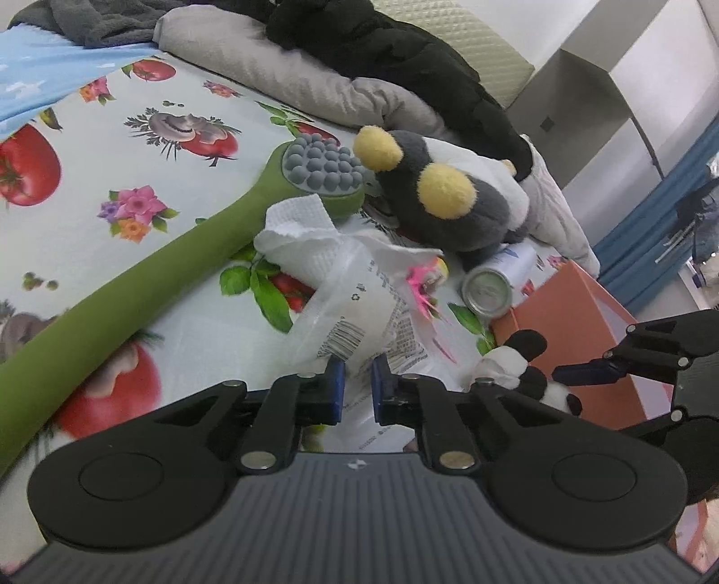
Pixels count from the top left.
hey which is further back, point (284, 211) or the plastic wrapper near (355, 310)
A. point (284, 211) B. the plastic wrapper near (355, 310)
A
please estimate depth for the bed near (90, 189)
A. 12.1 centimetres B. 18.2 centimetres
B
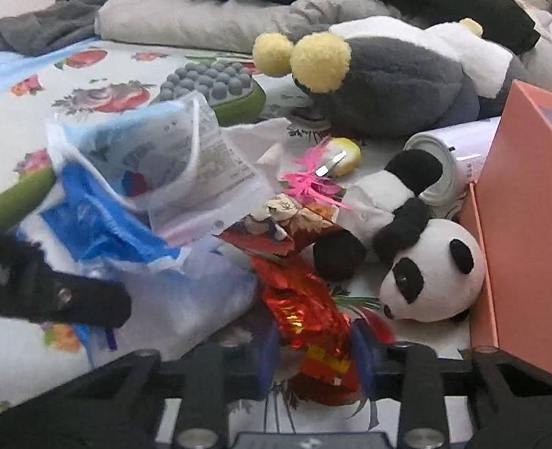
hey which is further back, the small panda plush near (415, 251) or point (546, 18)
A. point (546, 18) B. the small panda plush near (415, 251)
A
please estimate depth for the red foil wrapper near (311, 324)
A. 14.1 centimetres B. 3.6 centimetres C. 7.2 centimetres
A
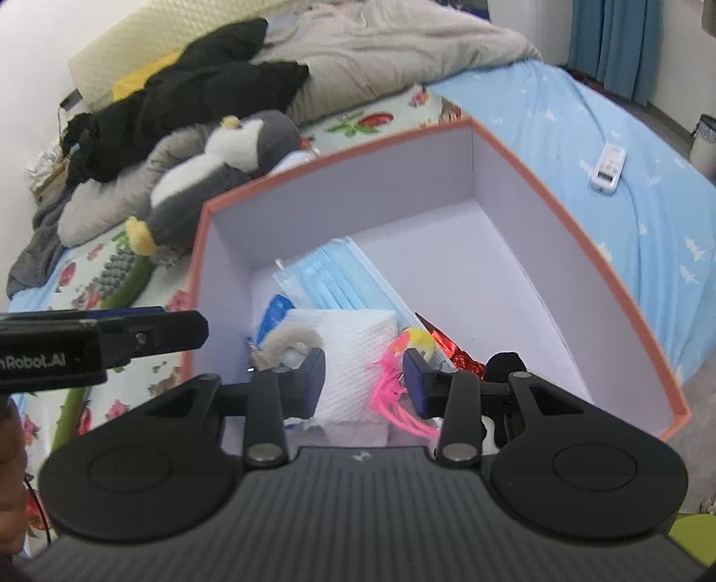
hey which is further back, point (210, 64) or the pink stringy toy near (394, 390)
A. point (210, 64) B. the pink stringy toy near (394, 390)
A
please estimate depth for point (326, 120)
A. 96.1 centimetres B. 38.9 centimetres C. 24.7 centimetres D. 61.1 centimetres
D
